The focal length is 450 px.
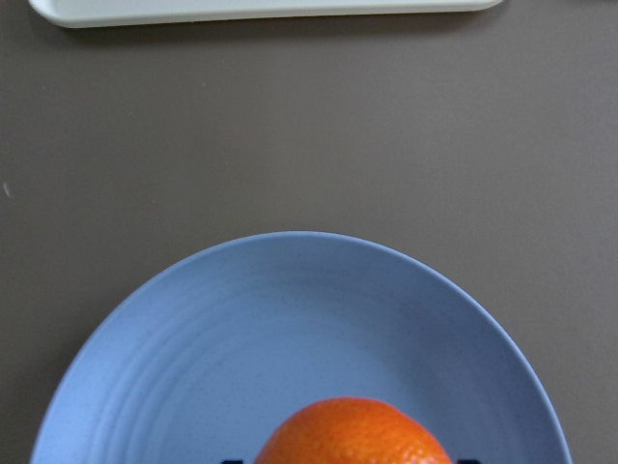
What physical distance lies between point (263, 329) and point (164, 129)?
132mm

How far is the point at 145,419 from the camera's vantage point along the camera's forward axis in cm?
21.4

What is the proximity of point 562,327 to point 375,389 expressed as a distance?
0.330 feet

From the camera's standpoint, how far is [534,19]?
27.4cm

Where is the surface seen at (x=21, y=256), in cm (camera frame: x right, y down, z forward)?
(-16.0, 1.4, 24.7)

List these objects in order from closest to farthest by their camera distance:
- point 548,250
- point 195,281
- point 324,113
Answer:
point 195,281
point 548,250
point 324,113

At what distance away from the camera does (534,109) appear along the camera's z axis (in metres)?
0.258

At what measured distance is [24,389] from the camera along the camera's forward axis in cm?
22.8

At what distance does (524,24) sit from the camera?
0.273 metres

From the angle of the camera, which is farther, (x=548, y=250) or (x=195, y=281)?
(x=548, y=250)

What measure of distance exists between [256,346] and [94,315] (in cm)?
8.9

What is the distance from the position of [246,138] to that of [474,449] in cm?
19.8

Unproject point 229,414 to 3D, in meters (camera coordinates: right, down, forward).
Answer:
(-0.039, 0.090, 0.218)

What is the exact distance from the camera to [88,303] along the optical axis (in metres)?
0.239

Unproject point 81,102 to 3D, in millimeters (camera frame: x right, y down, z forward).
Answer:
(-139, -77, 271)

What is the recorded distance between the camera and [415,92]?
0.865ft

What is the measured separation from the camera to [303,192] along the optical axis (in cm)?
25.0

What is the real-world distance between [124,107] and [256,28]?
0.095m

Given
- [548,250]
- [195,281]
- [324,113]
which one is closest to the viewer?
[195,281]

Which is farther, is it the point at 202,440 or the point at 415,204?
the point at 415,204

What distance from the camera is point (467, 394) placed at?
20.8cm

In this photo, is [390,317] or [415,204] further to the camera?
[415,204]

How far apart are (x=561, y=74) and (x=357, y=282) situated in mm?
177
